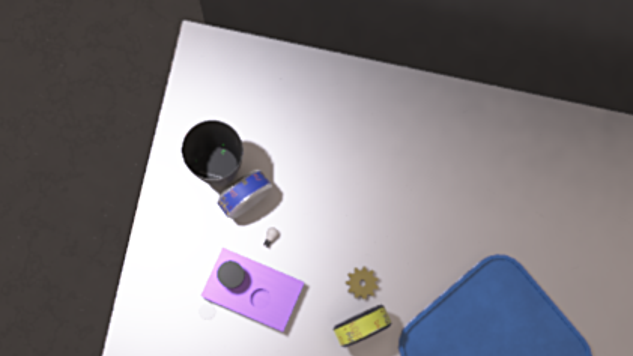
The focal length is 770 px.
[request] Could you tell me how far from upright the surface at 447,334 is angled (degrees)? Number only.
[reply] 90
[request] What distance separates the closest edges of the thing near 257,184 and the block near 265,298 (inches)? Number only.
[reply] 1.7
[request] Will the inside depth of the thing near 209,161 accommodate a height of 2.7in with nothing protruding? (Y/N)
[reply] Y.
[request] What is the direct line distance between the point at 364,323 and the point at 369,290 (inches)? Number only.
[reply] 3.6
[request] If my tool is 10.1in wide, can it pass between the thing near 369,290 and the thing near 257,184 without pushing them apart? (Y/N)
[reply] N.
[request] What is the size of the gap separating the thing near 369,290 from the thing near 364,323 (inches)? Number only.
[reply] 0.6
